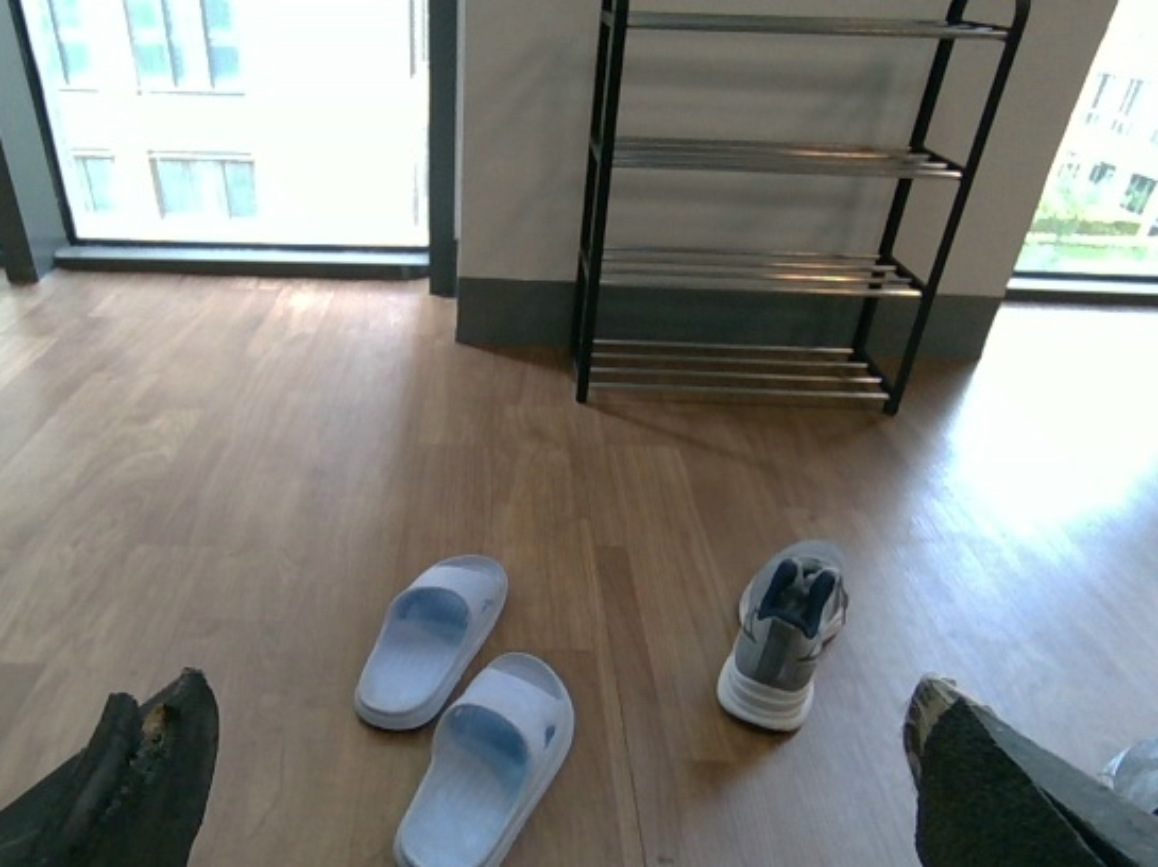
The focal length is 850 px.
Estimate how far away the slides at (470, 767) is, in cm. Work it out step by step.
Real size ≈ 9.7 cm
Edges: (432, 744), (536, 807)
Size in pixels = √((536 − 432)² + (807 − 744)²) = 122 px
Depth = focal length × real size / size in pixels = 850 × 9.7 / 122 = 67.6 cm
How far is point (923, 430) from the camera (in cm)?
124.4
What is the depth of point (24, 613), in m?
0.871
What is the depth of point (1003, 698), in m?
0.794
